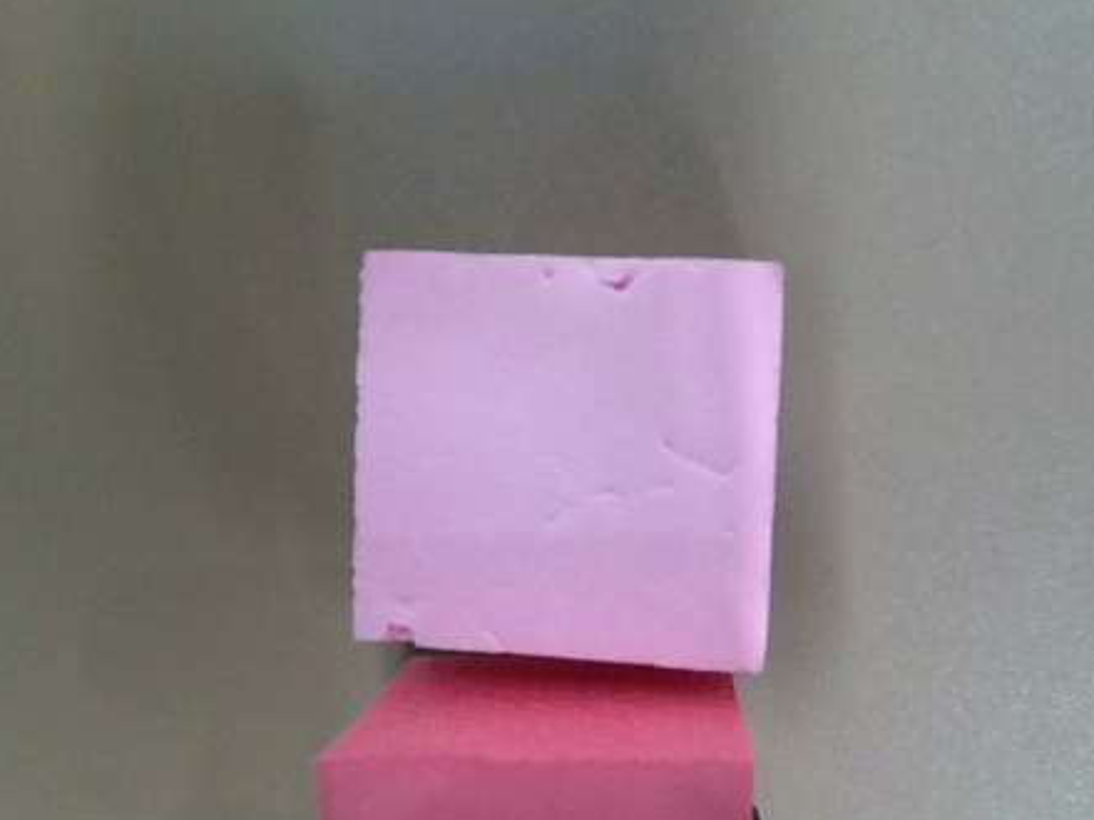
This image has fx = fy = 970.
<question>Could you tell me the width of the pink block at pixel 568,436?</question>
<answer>63 mm.</answer>
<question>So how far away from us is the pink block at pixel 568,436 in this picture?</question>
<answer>142 mm.</answer>
